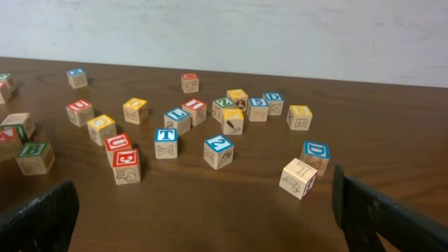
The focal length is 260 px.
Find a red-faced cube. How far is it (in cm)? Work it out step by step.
Location: (194, 107)
Edges: (190, 99), (203, 121)
Size in pixels = √((203 − 190)² + (121 − 99)²) = 26 px
True size ≈ 4.2 cm
Distance from the camera = focal length × true size ÷ size in pixels = 260 × 4.2 ÷ 26 = 42.0 cm
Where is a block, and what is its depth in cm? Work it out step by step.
Location: (298, 173)
Edges: (283, 169), (311, 186)
Size in pixels = √((311 − 283)² + (186 − 169)²) = 33 px
True size ≈ 3.7 cm
Distance from the camera = focal length × true size ÷ size in pixels = 260 × 3.7 ÷ 33 = 29.2 cm
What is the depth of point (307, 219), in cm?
27.9
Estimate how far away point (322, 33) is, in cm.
55.0
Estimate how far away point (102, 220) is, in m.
0.271
